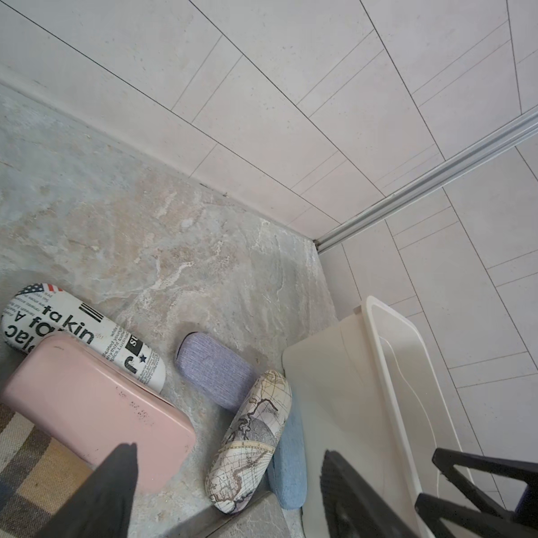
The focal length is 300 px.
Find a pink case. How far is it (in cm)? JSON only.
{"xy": [66, 389], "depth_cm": 23.4}
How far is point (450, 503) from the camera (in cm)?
23.3
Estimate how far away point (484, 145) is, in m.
0.602
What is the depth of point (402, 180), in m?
0.674
